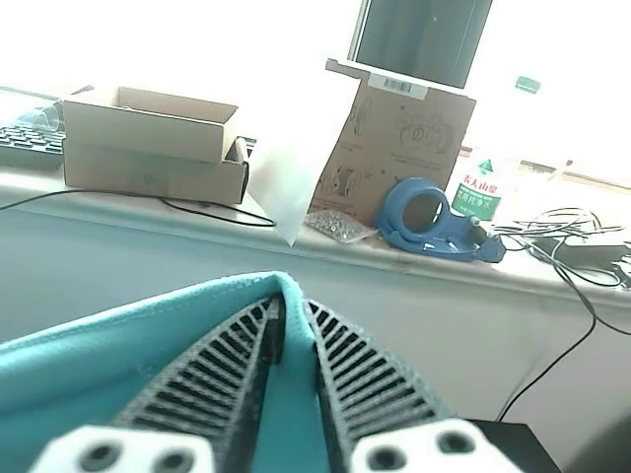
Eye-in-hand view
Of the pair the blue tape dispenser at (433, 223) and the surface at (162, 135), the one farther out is the blue tape dispenser at (433, 223).
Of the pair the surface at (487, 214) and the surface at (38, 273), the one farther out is the surface at (487, 214).
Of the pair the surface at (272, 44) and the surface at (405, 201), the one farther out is the surface at (272, 44).
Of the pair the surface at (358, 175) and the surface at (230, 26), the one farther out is the surface at (230, 26).
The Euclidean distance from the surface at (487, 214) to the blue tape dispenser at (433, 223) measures 9.7 cm.
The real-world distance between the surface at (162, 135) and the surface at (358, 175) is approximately 26.3 cm.
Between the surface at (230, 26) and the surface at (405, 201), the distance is 59.0 cm.
